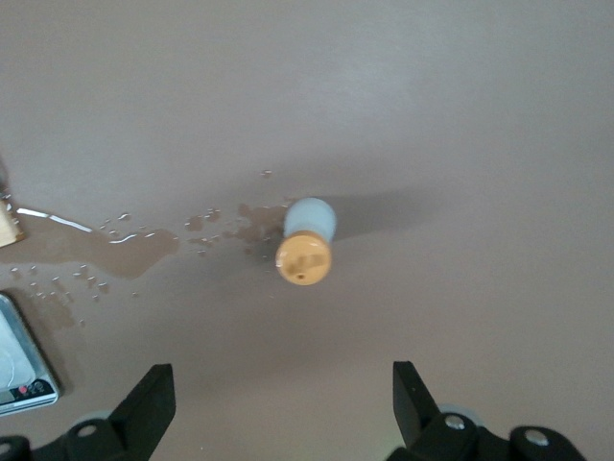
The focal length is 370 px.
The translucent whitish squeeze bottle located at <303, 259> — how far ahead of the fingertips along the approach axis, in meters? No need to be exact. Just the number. 0.21
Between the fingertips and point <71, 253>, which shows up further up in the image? point <71, 253>
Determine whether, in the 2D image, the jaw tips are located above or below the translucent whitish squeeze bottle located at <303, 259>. below
